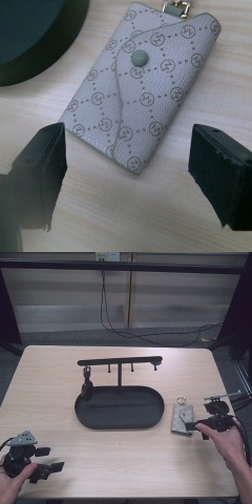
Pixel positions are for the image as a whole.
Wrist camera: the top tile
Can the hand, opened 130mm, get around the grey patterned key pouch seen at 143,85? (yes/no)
yes
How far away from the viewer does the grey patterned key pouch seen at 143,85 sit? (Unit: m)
around 0.138m
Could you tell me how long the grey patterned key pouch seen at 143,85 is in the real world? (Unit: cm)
around 9.9cm
